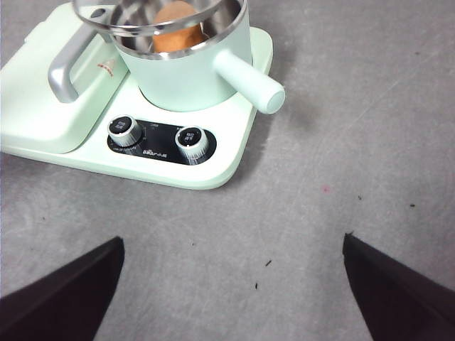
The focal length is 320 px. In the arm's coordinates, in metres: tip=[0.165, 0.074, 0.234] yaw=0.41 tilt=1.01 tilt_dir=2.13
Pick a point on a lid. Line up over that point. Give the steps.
Lid: pixel (133, 18)
Spot straight below the gripper: (282, 336)
Gap right in the picture ≈ -0.133 m
Gap up in the picture ≈ 0.309 m
Picture right, in the arm's axes = (cos(yaw), sin(yaw)) = (cos(0.41), sin(0.41)) = (0.917, 0.399)
Picture up, in the arm's axes = (-sin(yaw), cos(yaw)) = (-0.399, 0.917)
Move = gap right · picture right + gap up · picture up = -0.133 · (0.917, 0.399) + 0.309 · (-0.399, 0.917) = (-0.245, 0.230) m
New position = tip + move = (0.165, 0.074) + (-0.245, 0.230) = (-0.080, 0.304) m
Distance to move = √((-0.245)² + 0.230²) = 0.336 m
Already lined up (within 0.02 m)? 0.336 ≥ 0.02, so no
